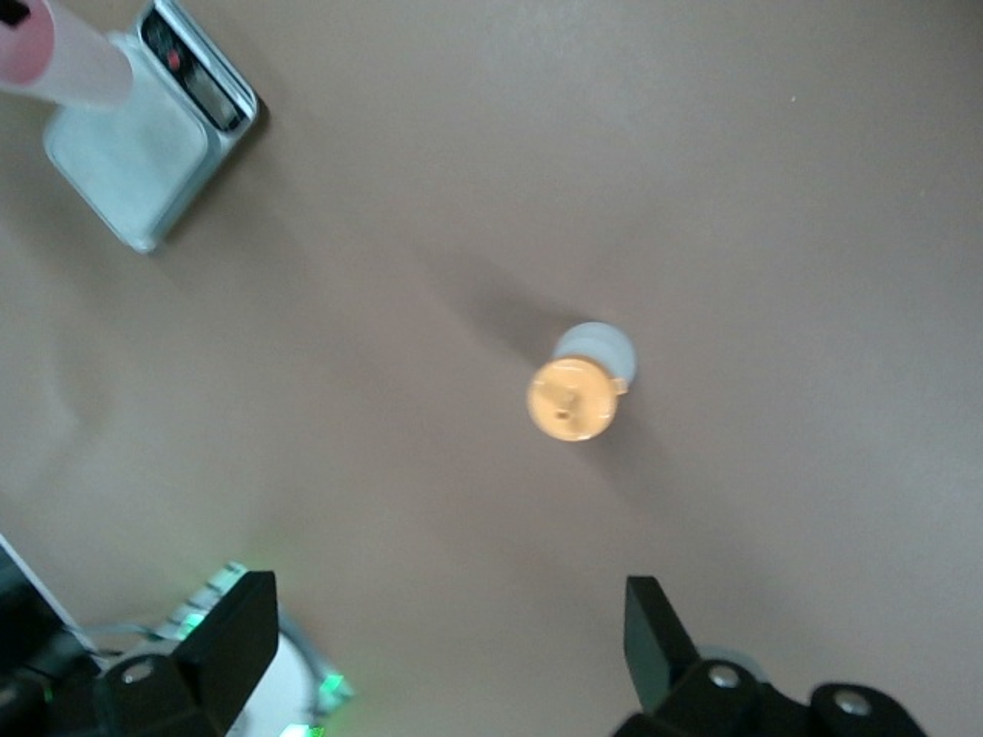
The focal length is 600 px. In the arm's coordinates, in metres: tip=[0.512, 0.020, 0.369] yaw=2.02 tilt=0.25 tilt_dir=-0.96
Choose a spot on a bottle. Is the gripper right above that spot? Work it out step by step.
Bottle: at (582, 392)
Going straight down, the gripper lands at: (560, 413)
Error right in the image: about 0.014 m
Error up in the image: about 0.013 m
Image right, in the arm's axes = (cos(yaw), sin(yaw)) = (cos(2.02), sin(2.02)) = (-0.434, 0.901)
Image up, in the arm's axes = (-sin(yaw), cos(yaw)) = (-0.901, -0.434)
Move = error right * image right + error up * image up = 0.014 * (-0.434, 0.901) + 0.013 * (-0.901, -0.434) = (-0.018, 0.007) m
Goal = tip + move = (0.512, 0.020) + (-0.018, 0.007) = (0.494, 0.027) m
Distance to move = sqrt((-0.018)^2 + 0.007^2) = 0.019 m
Lined up (within 0.02 m)? 0.019 < 0.02, so yes
